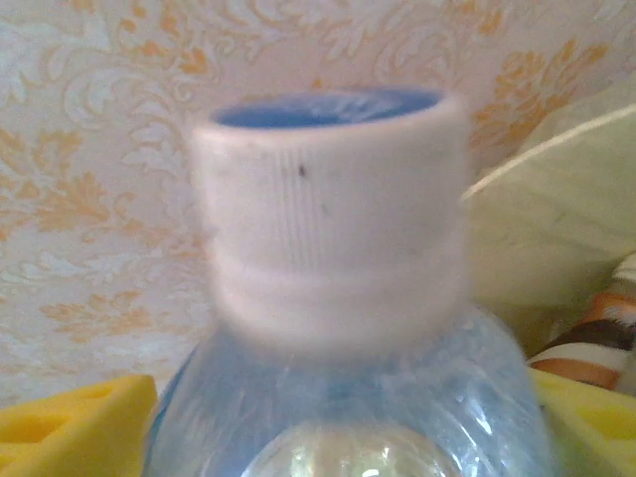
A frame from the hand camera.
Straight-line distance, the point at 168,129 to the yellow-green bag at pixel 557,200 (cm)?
14 cm.
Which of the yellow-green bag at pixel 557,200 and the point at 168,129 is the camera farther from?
The yellow-green bag at pixel 557,200.
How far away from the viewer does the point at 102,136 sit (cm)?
12 cm.
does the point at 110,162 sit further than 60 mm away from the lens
Yes.
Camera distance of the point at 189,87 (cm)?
11 cm.
